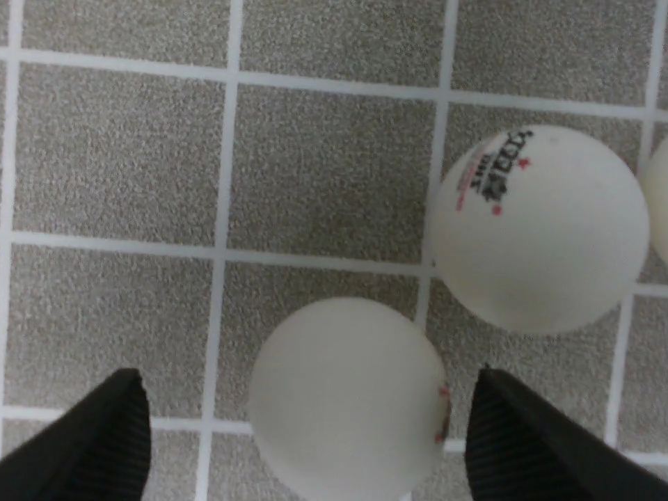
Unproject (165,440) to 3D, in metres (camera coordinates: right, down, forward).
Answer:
(-0.038, 0.043, 0.139)

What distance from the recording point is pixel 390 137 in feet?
0.461

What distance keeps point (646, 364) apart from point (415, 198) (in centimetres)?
6.5

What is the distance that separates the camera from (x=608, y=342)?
0.484 ft

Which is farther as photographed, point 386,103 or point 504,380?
point 386,103

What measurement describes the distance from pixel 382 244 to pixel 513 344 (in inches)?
1.48

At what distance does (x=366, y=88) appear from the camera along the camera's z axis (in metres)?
0.139

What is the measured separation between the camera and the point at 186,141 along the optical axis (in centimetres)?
13.6

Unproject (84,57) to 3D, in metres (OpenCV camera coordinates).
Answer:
(-0.054, -0.042, 0.133)

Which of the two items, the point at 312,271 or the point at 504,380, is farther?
the point at 312,271

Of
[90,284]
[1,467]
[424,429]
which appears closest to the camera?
[1,467]

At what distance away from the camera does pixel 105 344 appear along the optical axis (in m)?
0.136

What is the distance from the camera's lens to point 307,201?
139 millimetres

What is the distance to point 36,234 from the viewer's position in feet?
0.439

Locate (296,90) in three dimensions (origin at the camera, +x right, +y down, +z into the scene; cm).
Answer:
(-0.8, -3.5, 13.8)

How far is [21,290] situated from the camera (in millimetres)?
134

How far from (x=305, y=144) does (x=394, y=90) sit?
0.023 m

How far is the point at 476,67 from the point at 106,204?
8.7cm

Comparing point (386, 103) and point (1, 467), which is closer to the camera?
point (1, 467)

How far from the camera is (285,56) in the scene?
0.137 m

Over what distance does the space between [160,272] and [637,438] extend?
0.378ft

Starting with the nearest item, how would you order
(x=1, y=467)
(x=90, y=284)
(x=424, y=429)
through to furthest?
(x=1, y=467) → (x=424, y=429) → (x=90, y=284)

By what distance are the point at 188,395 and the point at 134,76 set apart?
71 mm
